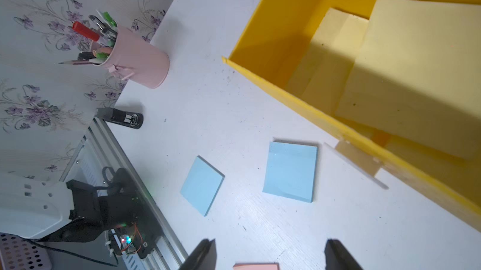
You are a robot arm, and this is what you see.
> Want the pink pen cup at pixel (x=137, y=62) closer to the image centre? Push it from which side, left or right?
left
> Was the camera aimed too far right to have the pink pen cup at pixel (x=137, y=62) centred?
yes
